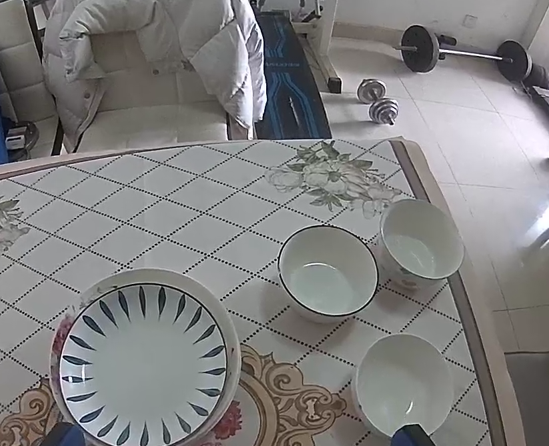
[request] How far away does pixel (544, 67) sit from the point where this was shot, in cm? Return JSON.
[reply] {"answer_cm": 230.2}
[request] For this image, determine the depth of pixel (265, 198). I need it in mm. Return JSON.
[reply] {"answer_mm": 565}
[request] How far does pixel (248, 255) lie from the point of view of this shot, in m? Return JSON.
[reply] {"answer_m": 0.510}
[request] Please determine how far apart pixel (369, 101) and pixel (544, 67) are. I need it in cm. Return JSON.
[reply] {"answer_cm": 162.6}
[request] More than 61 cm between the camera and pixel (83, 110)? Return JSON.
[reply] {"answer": true}
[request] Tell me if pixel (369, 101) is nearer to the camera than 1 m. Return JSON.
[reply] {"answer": false}
